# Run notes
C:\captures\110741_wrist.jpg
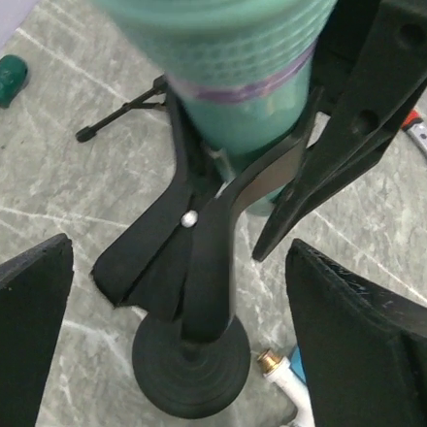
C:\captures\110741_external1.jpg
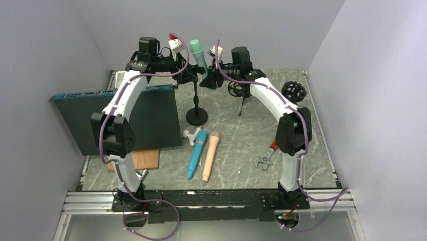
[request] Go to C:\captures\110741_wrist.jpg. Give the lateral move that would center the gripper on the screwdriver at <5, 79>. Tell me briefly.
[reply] Maybe 21.1 centimetres to the left.
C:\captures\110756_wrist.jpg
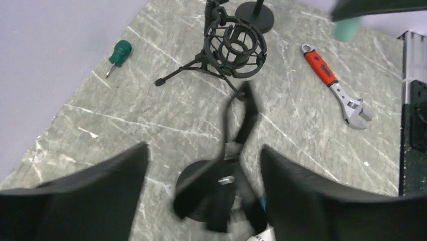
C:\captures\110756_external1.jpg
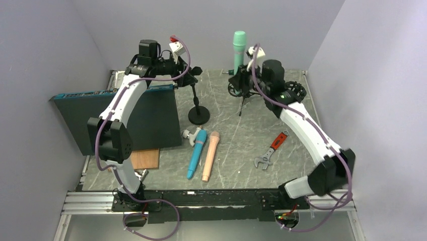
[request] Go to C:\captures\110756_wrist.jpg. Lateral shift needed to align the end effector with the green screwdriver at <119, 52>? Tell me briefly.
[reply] My estimate is 20.1 centimetres to the left.
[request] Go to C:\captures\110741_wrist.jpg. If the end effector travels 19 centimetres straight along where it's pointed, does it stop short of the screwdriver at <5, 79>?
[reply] yes
